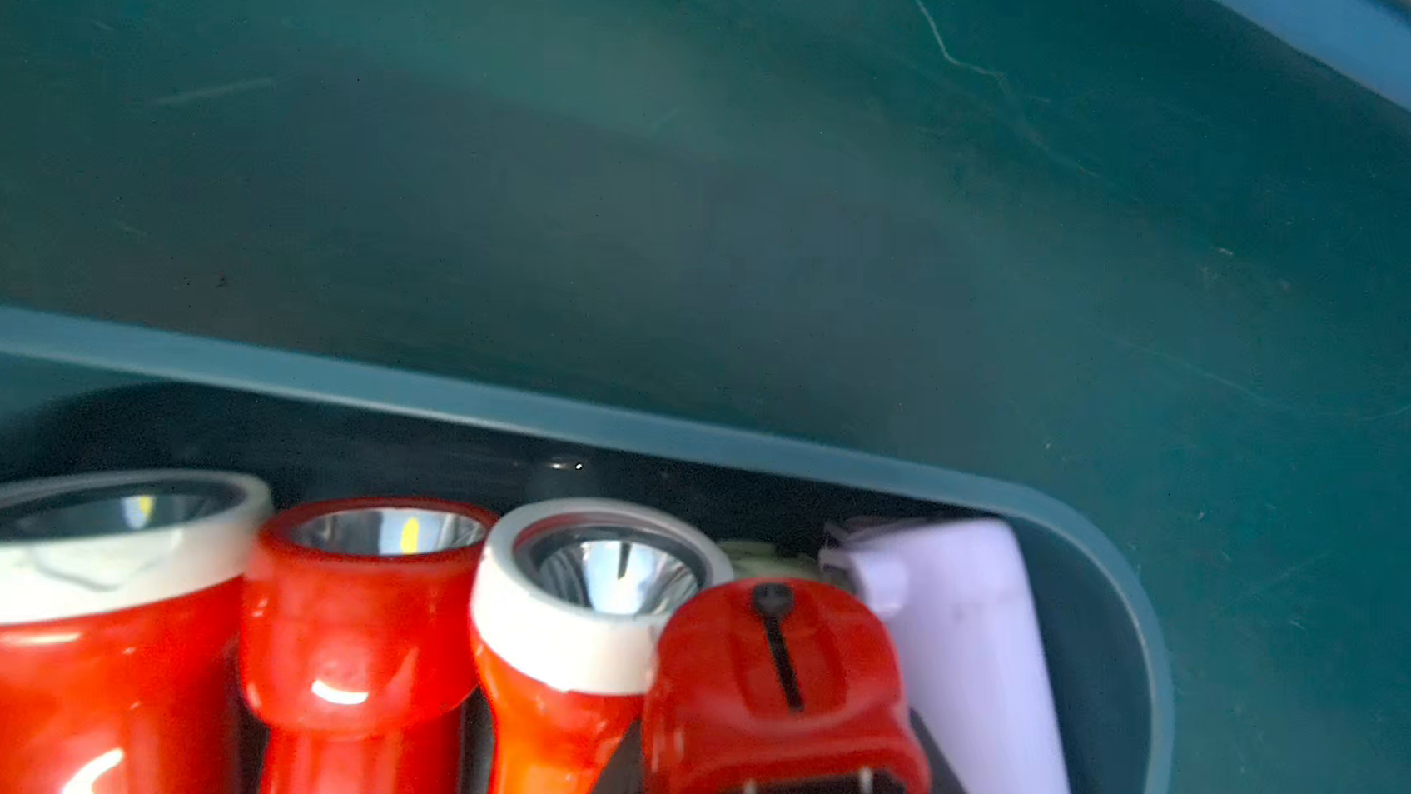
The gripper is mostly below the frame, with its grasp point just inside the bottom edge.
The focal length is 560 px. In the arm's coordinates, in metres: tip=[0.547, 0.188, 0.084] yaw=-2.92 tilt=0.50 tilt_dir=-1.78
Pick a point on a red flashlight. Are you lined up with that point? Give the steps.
Red flashlight: at (360, 572)
Where the gripper would land: (756, 765)
Error right in the picture: about -0.070 m
Error up in the picture: about 0.028 m
Picture right, in the arm's axes = (cos(yaw), sin(yaw)) = (cos(-2.92), sin(-2.92)) = (-0.976, -0.220)
Picture up, in the arm's axes = (-sin(yaw), cos(yaw)) = (0.220, -0.976)
Move = error right * picture right + error up * picture up = -0.070 * (-0.976, -0.220) + 0.028 * (0.220, -0.976) = (0.074, -0.012) m
Goal = tip + move = (0.547, 0.188) + (0.074, -0.012) = (0.621, 0.176) m
Length of the move = sqrt(0.074^2 + (-0.012)^2) = 0.075 m
Lined up (within 0.02 m)? 0.075 >= 0.02, so no
